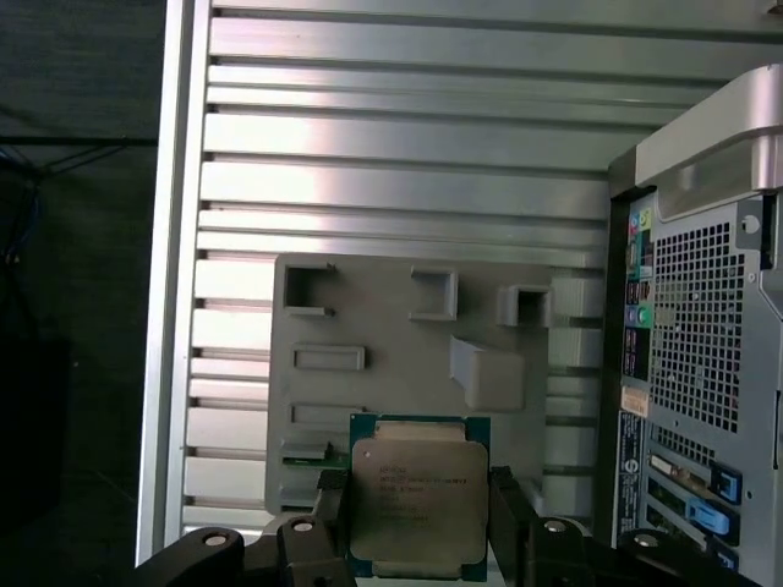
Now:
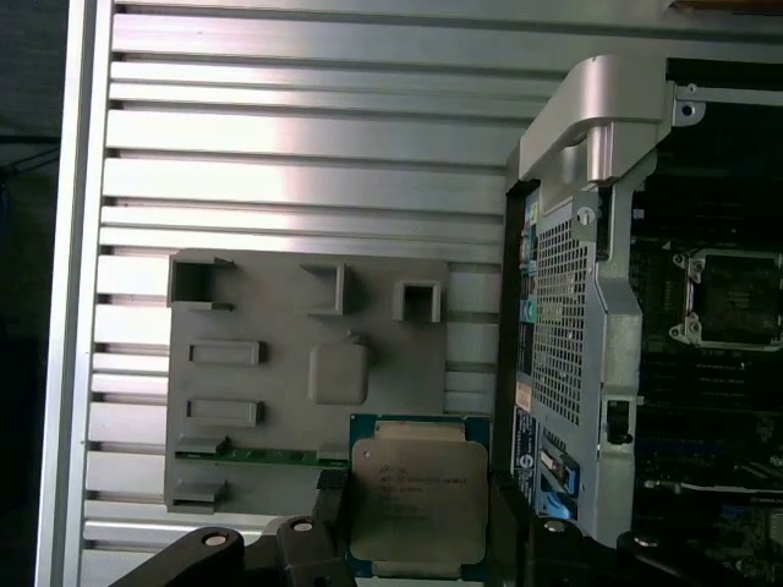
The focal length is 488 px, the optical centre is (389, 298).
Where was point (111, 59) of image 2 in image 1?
[209, 62]
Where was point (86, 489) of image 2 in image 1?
[184, 495]
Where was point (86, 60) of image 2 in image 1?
[184, 63]
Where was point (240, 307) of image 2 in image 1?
[341, 312]
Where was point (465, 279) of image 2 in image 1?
[564, 284]
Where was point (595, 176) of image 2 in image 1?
[762, 185]
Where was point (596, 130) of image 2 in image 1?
[764, 139]
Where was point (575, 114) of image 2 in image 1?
[743, 123]
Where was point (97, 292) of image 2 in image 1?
[194, 297]
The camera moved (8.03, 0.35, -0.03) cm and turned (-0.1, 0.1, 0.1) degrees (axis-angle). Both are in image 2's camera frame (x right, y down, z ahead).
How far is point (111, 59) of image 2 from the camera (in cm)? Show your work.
In image 1: (209, 62)
Lens distortion: small
With the camera's turn undone = (209, 62) rotated by (0.1, -0.1, -0.1) degrees = (207, 61)
Disparity in x = 207 - 111 = 96 px
Pixels from centre = 207 - 389 = -182 px
Depth = (focal length · move right - pixels from centre · move ahead) / disparity = (488 · 8.03 - (-182) · (-0.03)) / 96 = (3918.64 - 5.46) / 96 = 3913.18 / 96 = 40.8 cm
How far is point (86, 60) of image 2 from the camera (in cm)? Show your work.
In image 1: (184, 63)
Lens distortion: small
With the camera's turn undone = (184, 63) rotated by (0.1, -0.1, -0.1) degrees = (182, 62)
Disparity in x = 182 - 86 = 96 px
Pixels from centre = 182 - 389 = -207 px
Depth = (focal length · move right - pixels from centre · move ahead) / disparity = (488 · 8.03 - (-207) · (-0.03)) / 96 = (3918.64 - 6.21) / 96 = 3912.43 / 96 = 40.8 cm
